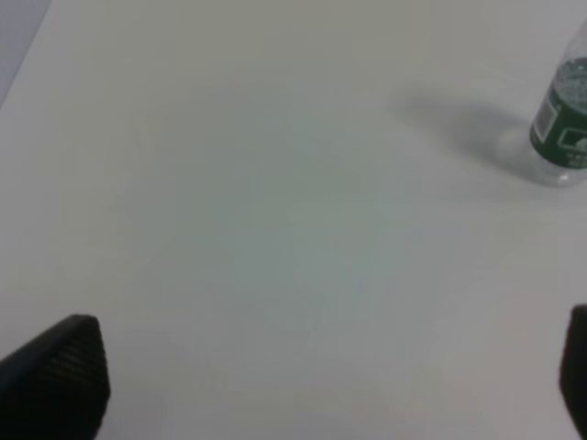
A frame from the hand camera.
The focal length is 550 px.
Say how far the spot at (488, 304) is from the spot at (244, 378). I need it in millimetres.
=> 156 mm
I'm wondering how far the spot at (523, 395) is from the spot at (226, 171). I need it in millimetres.
=> 245 mm
I need to know if the spot at (544, 382) is closer than 800 mm to the camera. Write 1 for yes and 0 for no.
=> 1
Give me the direct distance from the spot at (226, 357) to the spot at (7, 102). I need it in millimetres.
=> 294 mm
Need to know the nearer one: the spot at (244, 378) or the spot at (7, 102).
=> The spot at (244, 378)
Need depth of the spot at (523, 395) from the camera. I need it in millimetres.
=> 313 mm
Say whether the spot at (226, 357) is located less than 200 mm from the camera that shot this. Write 1 for yes and 0 for no.
=> 0
